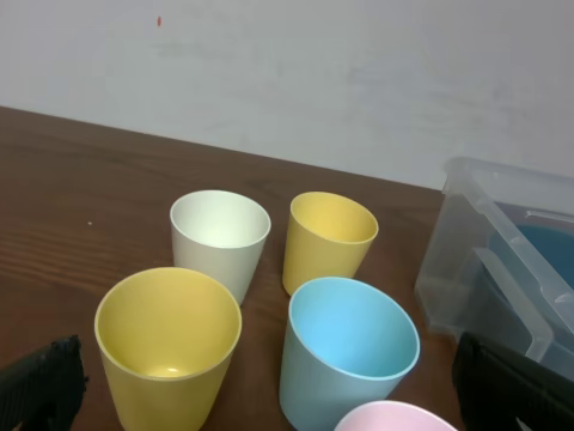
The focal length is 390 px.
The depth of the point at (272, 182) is 0.54 m.
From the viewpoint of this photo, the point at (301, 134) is 0.58 m away.
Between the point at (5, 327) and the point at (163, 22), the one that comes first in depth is the point at (5, 327).
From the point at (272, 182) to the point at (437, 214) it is 0.24 m.
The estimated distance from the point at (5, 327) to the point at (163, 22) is 0.41 m.
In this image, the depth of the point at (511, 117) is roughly 0.55 m.
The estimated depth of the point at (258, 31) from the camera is 0.50 m.
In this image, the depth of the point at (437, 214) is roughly 0.56 m.
